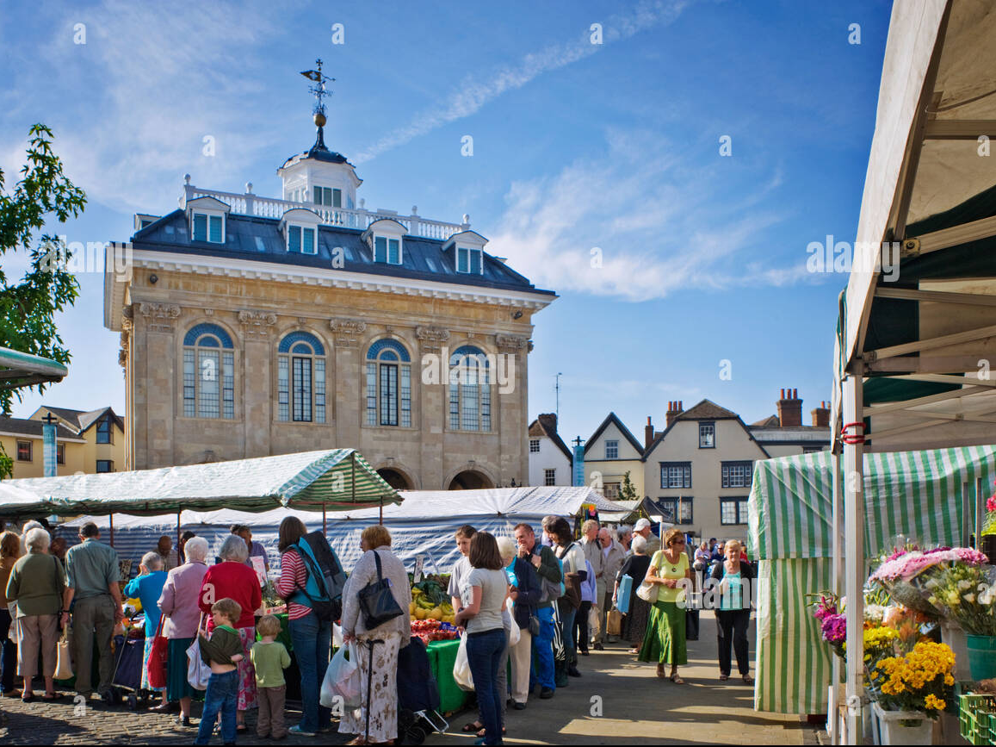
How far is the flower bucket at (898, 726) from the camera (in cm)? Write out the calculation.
Opposite edges: (875, 720), (934, 720)
Physical size ≈ 32.0 cm
Size in pixels = 934 - 875 = 59 px
Focal length ≈ 930 px
Distance = focal length × physical size / size in pixels = 930 × 32.0 / 59 = 504.4 cm
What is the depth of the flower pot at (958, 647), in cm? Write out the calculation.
Opposite edges: (951, 622), (960, 681)
Physical size ≈ 33.7 cm
Size in pixels = √((960 - 951)² + (681 - 622)²) = 60 px
Distance = focal length × physical size / size in pixels = 930 × 33.7 / 60 = 522.4 cm
